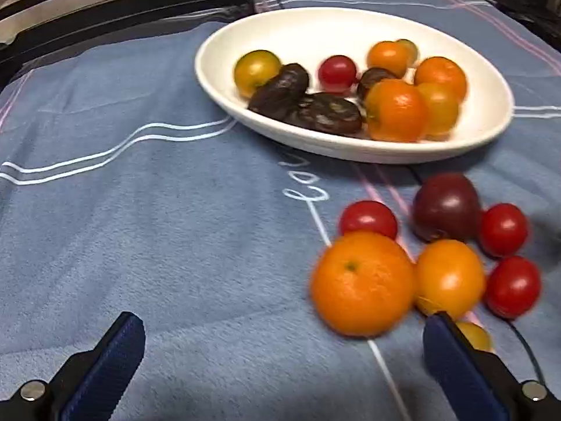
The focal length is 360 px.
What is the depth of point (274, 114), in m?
0.21
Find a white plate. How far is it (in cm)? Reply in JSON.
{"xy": [306, 36], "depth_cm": 32.7}
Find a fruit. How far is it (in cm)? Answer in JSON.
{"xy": [364, 278], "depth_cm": 13.2}
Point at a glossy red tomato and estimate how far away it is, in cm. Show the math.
Location: (364, 215)
Edges: (341, 216), (396, 221)
Span in pixels = √((396 − 341)² + (221 − 216)²) = 55 px
True span ≈ 2.7 cm
Distance from the camera = focal length × true span ÷ span in pixels = 360 × 2.7 ÷ 55 = 17.7 cm
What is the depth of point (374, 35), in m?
0.33
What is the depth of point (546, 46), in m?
0.38
